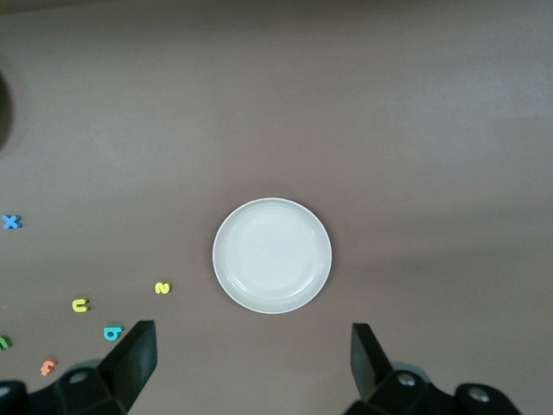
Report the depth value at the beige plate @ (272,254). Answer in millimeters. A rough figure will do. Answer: 576mm.
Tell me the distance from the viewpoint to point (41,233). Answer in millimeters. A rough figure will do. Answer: 586mm.
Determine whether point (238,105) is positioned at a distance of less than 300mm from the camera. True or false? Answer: False.
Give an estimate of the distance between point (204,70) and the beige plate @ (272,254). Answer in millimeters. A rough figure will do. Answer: 326mm.
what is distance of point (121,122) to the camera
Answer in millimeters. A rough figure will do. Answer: 558mm.
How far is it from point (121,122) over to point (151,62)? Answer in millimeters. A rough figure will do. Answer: 110mm.
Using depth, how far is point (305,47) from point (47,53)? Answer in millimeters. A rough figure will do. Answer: 426mm.
